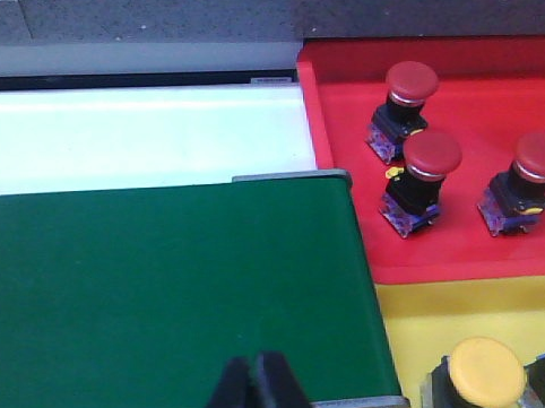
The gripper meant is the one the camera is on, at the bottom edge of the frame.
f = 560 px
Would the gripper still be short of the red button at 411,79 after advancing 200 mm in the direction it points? Yes
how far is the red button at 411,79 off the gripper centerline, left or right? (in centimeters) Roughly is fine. 11 cm to the right
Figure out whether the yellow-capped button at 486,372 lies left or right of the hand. Right
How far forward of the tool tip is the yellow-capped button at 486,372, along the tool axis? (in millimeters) About 146 mm
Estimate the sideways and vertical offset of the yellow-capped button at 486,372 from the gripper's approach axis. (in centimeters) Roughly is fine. 12 cm to the right / 9 cm down
